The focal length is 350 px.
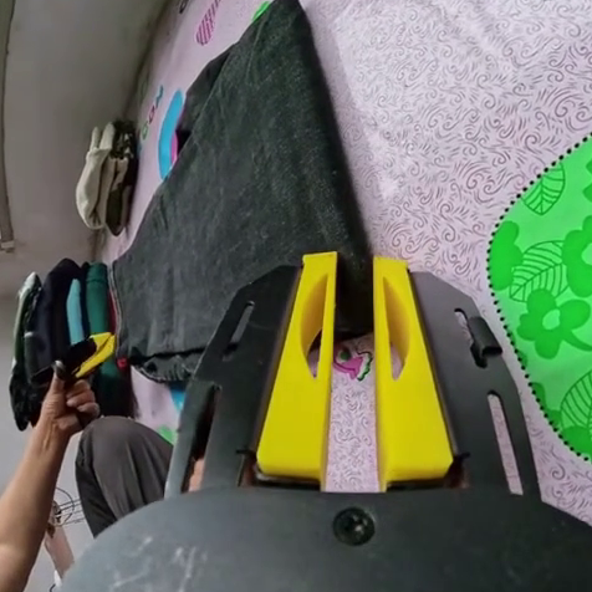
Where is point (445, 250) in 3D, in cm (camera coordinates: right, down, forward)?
(6.9, -2.0, 15.0)

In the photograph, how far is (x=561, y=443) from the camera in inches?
4.30

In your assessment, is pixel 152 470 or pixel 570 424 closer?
pixel 570 424

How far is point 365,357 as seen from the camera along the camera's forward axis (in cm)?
19.4

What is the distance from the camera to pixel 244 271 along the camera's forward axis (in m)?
0.257

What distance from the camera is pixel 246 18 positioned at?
310 millimetres

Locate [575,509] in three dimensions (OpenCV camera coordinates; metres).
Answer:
(0.113, 0.097, 0.102)

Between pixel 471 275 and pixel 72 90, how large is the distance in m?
1.157

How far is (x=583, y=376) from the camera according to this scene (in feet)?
0.334

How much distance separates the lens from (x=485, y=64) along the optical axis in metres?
0.119

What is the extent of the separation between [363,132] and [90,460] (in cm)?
52.0

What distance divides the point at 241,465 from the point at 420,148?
0.519 ft

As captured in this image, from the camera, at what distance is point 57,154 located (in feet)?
3.261

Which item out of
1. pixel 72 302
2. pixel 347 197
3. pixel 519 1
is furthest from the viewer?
pixel 72 302

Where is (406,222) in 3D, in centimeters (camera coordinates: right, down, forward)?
(5.6, -3.7, 16.7)

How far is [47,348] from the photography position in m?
0.734

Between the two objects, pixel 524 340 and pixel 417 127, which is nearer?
pixel 524 340

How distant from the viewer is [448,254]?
0.149 meters

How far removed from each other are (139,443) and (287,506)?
483 mm

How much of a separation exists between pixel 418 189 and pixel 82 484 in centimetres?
55.2

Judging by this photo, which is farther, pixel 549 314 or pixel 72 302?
pixel 72 302

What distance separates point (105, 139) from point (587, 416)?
0.950 metres

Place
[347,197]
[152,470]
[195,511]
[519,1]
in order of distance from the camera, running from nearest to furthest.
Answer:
[195,511], [519,1], [347,197], [152,470]
